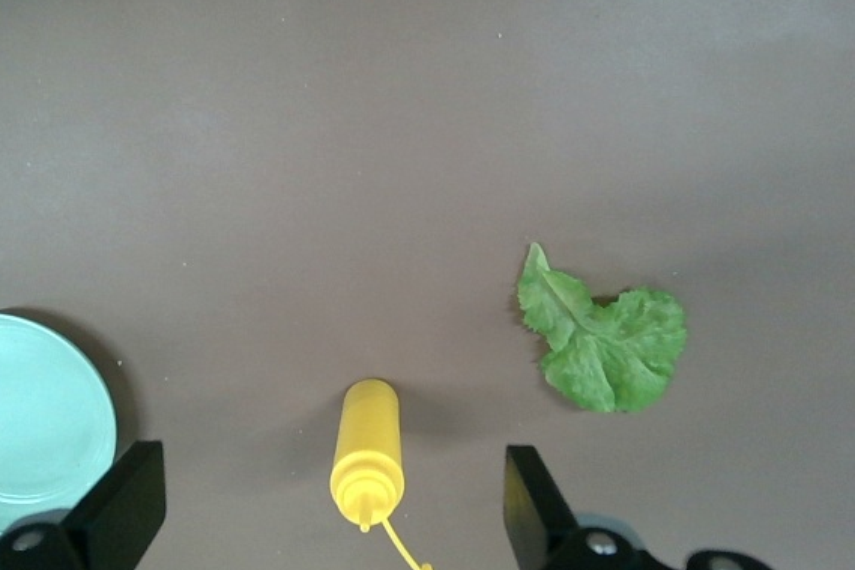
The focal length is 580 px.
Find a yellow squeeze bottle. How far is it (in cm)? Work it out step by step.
Pixel: (365, 476)
Opposite edges: (333, 496), (402, 482)
Size in the image = √((402 − 333)² + (496 − 482)²) = 70 px
Real size ≈ 4.5 cm
Distance from the camera = focal length × real size ÷ size in the image = 580 × 4.5 ÷ 70 = 37.3 cm
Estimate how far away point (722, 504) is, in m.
0.520
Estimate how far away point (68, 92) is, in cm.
47.1
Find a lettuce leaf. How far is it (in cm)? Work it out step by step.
Pixel: (612, 357)
Opposite edges: (522, 311), (673, 368)
Size in the image = √((673 − 522)² + (368 − 311)²) = 161 px
Real size ≈ 13.8 cm
Distance from the camera = focal length × real size ÷ size in the image = 580 × 13.8 ÷ 161 = 49.7 cm
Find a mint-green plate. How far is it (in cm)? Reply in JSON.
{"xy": [5, 424], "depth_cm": 50.8}
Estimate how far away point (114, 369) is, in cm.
50.4
